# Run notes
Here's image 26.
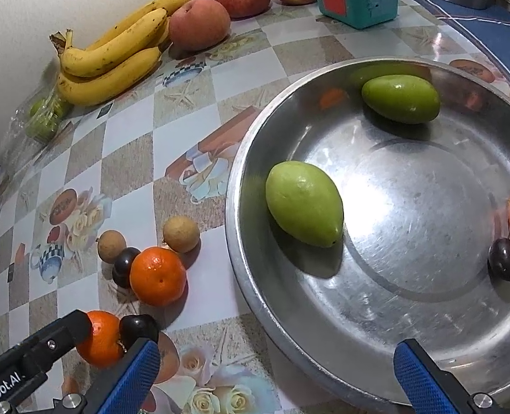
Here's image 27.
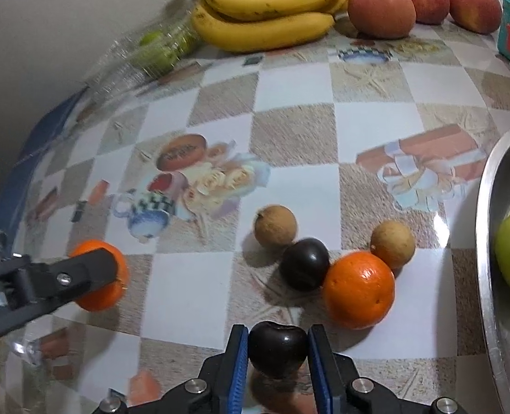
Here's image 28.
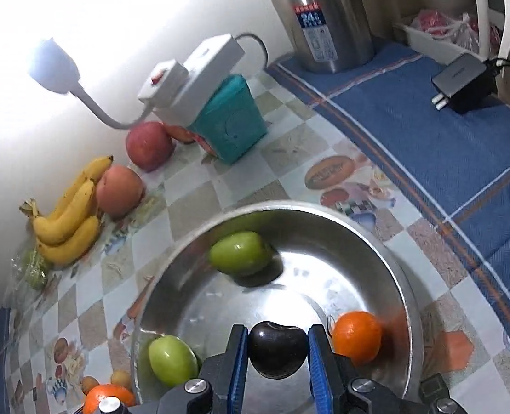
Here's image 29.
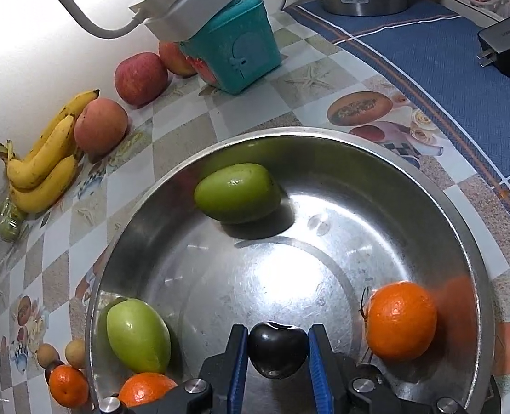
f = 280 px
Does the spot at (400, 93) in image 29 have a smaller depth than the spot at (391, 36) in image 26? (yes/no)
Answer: Yes.
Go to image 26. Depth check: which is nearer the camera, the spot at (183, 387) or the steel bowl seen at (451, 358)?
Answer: steel bowl seen at (451, 358)
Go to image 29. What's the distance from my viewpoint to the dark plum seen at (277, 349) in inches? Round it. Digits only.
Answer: 4
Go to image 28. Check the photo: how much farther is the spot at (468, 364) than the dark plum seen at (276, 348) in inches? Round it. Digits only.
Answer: 1
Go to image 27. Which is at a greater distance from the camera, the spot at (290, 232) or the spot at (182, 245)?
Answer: spot at (182, 245)
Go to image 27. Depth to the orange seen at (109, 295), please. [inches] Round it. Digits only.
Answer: 5
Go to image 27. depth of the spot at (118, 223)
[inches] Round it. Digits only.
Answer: 9
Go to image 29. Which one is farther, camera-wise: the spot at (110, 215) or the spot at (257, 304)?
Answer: spot at (110, 215)
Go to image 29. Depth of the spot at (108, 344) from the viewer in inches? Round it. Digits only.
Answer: 6
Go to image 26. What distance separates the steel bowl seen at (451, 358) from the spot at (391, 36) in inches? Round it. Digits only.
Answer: 12
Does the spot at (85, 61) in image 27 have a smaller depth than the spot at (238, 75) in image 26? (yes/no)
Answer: No.
